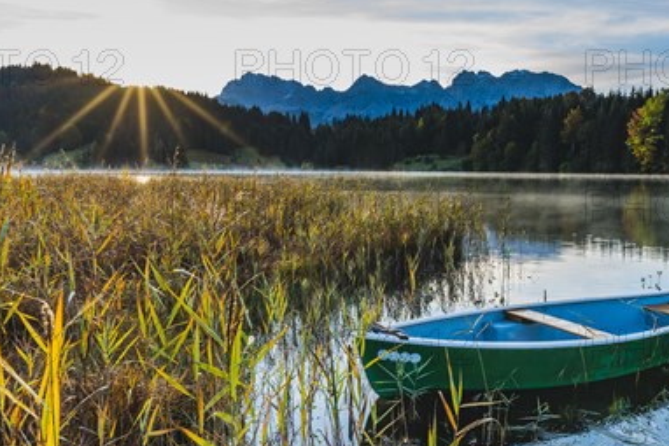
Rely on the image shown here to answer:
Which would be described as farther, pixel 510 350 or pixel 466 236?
pixel 466 236

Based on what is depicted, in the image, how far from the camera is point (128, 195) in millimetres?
13454

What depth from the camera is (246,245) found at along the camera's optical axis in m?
10.6

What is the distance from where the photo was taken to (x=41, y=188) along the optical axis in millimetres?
9875

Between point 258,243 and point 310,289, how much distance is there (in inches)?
62.3

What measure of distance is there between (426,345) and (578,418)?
5.99 ft

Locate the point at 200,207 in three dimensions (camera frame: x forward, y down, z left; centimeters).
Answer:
(1058, -24, 214)

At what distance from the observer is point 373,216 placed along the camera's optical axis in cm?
1391

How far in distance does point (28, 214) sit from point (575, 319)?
6.84 metres

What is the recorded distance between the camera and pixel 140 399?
390cm

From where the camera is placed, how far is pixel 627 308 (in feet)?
28.8

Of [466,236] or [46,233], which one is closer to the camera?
[46,233]

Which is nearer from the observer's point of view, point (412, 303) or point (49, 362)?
point (49, 362)

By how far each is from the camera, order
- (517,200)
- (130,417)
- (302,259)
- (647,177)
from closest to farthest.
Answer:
(130,417), (302,259), (517,200), (647,177)

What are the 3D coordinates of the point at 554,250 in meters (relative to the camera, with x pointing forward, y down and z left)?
(18.69, 0.85, -6.73)

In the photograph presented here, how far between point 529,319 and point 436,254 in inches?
285

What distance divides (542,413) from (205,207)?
233 inches

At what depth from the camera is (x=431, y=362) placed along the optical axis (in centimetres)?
615

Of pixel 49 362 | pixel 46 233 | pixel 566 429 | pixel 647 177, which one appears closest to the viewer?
pixel 49 362

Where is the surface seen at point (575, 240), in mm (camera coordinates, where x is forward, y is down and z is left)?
(20845, 594, -8251)

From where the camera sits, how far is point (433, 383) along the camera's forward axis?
628 cm

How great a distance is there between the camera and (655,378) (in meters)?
7.31

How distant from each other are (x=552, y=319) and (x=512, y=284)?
230 inches
